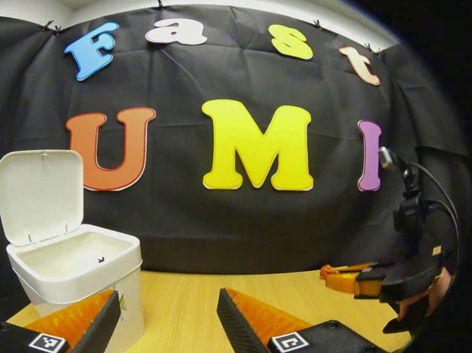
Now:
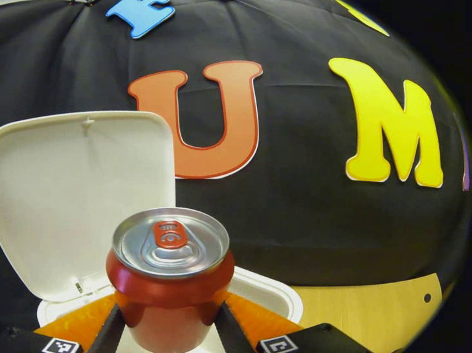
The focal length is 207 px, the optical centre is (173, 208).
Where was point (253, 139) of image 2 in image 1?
[141, 165]
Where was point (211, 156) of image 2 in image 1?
[114, 175]
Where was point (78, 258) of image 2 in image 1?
[32, 220]
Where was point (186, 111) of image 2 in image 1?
[102, 144]
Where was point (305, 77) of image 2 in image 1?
[184, 118]
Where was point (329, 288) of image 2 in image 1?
[216, 273]
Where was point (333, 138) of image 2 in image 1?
[197, 161]
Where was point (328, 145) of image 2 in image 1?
[193, 166]
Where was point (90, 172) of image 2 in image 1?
[42, 179]
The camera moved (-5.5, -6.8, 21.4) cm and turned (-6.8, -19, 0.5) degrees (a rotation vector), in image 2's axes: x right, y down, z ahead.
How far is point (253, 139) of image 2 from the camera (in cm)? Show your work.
Match in image 1: (141, 165)
Lens distortion: too large to triangulate
Depth by eye ≈ 36.1 cm
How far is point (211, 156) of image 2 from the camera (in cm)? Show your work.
Match in image 1: (114, 175)
Lens distortion: too large to triangulate
Depth by eye ≈ 40.8 cm
